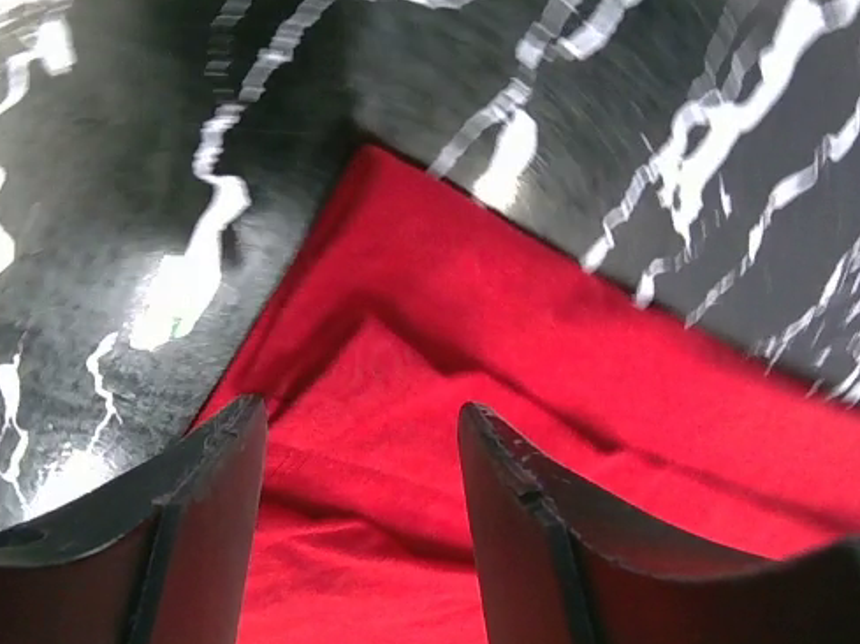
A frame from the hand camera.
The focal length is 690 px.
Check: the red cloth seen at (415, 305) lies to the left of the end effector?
no
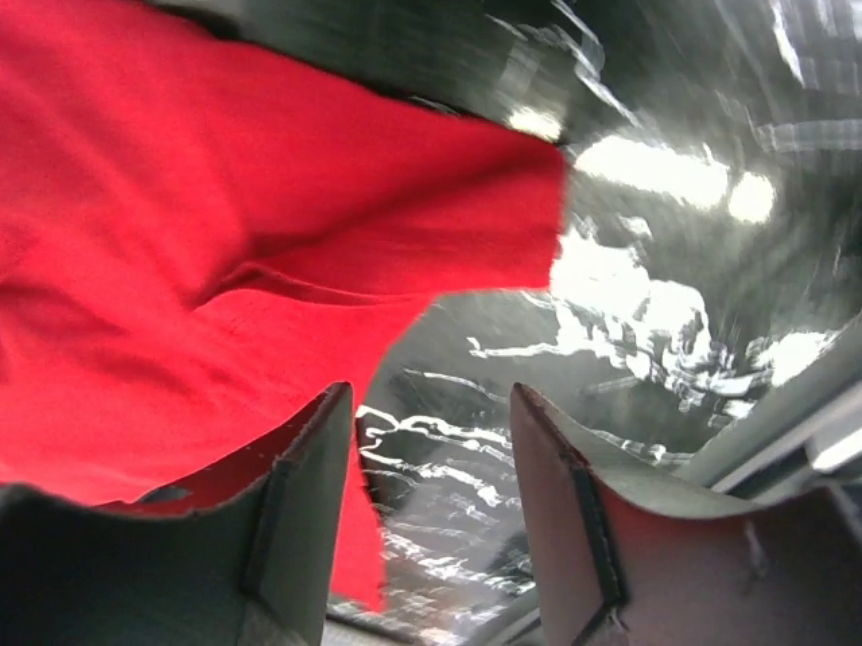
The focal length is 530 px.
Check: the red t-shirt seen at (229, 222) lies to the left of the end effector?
yes
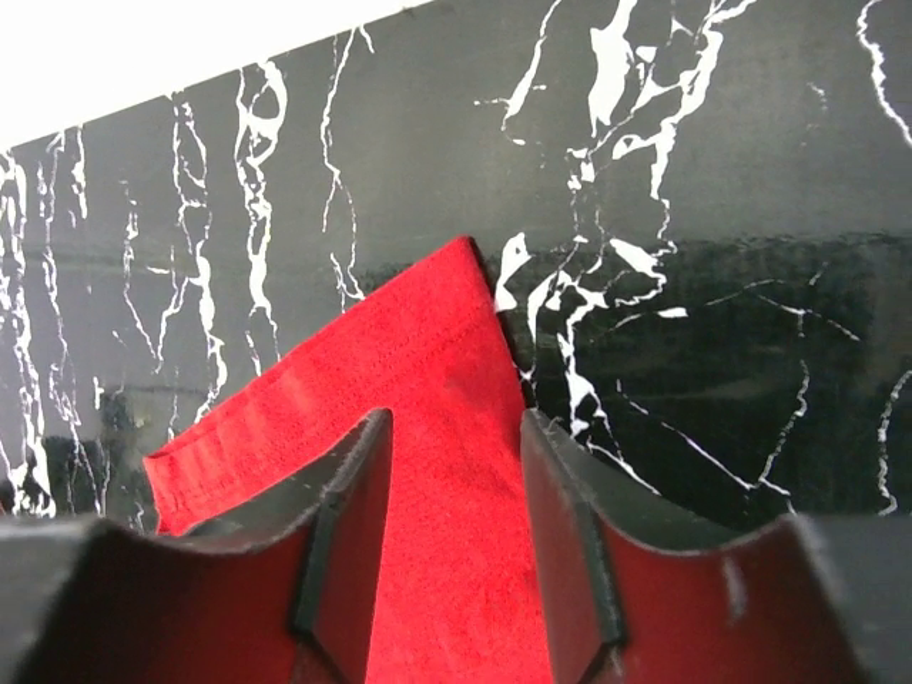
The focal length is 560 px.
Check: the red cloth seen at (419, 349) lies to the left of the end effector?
yes
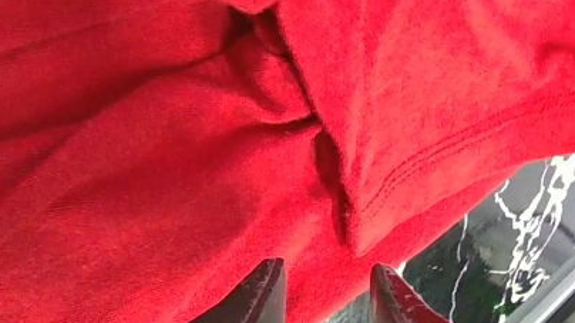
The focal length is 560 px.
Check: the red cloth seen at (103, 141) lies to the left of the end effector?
yes
